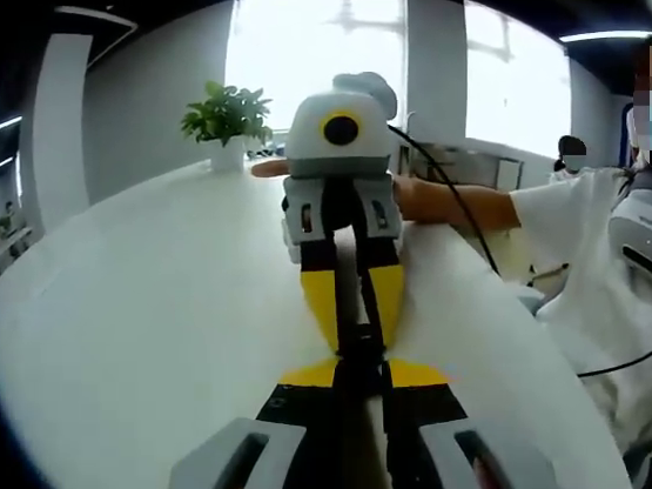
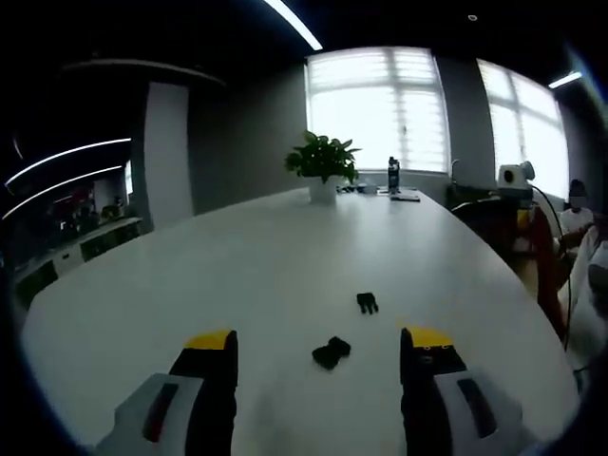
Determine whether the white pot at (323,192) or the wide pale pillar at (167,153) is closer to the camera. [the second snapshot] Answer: white pot
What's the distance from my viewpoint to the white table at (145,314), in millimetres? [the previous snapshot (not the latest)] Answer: 166
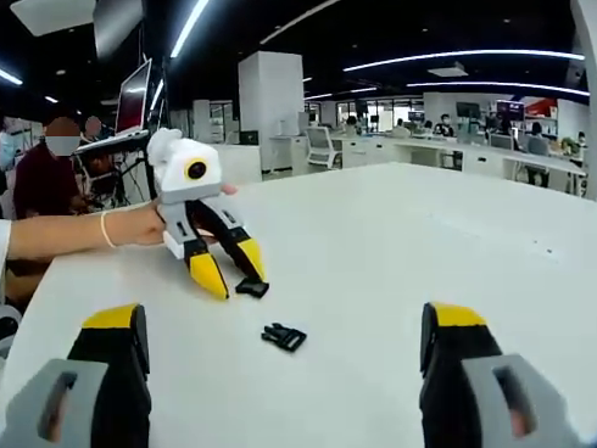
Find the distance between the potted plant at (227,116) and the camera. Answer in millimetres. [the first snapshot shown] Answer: 797
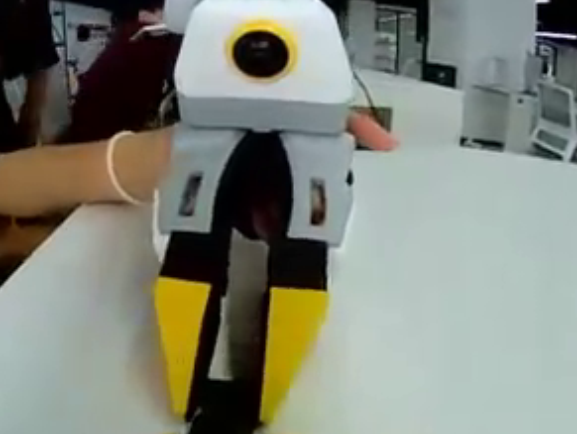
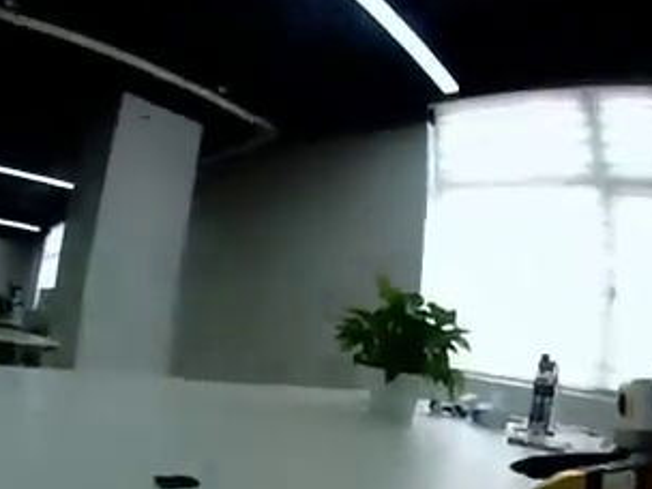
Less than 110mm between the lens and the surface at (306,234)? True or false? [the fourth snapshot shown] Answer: False
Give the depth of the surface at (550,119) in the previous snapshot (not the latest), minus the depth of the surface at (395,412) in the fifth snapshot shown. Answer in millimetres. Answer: 1633
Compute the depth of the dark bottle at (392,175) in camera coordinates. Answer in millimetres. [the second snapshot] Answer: 1188
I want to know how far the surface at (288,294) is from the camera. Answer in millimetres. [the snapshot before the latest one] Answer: 157
